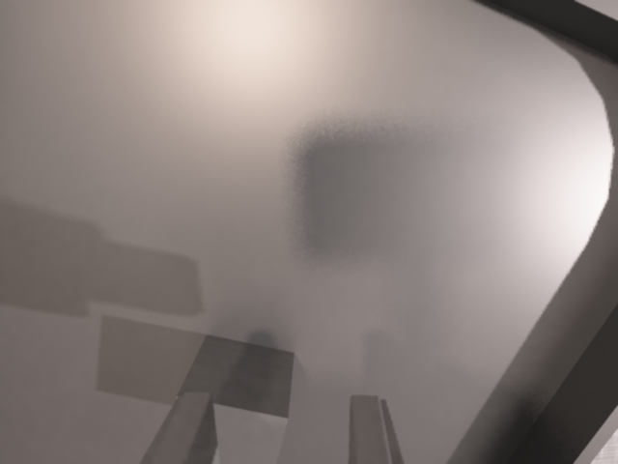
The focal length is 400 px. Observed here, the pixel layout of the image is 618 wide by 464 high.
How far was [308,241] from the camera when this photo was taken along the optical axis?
5.35 inches

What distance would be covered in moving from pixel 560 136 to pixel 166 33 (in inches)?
4.83

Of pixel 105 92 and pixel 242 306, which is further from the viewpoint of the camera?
pixel 242 306

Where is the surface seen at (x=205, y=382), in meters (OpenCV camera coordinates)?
(-0.032, 0.046, 0.124)

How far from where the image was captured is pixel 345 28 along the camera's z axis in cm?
11.6

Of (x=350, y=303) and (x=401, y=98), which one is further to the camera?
(x=350, y=303)

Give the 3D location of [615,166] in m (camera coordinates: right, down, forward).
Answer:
(0.096, -0.020, 0.127)

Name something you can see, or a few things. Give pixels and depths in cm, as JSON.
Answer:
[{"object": "block", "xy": [244, 396], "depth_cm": 12.2}, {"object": "tray", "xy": [312, 219], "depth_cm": 13.4}]

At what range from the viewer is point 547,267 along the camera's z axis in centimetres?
13.7

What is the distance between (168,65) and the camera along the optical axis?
0.395 feet

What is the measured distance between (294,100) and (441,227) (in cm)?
6.3

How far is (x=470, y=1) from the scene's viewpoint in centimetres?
11.4

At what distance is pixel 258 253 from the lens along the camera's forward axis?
0.452ft

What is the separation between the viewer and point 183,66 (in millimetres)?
120

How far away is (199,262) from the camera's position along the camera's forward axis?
13.9 cm

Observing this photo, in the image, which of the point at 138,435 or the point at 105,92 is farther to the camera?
the point at 138,435

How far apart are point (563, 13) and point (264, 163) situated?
9.0 cm

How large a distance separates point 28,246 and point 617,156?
7.68 inches
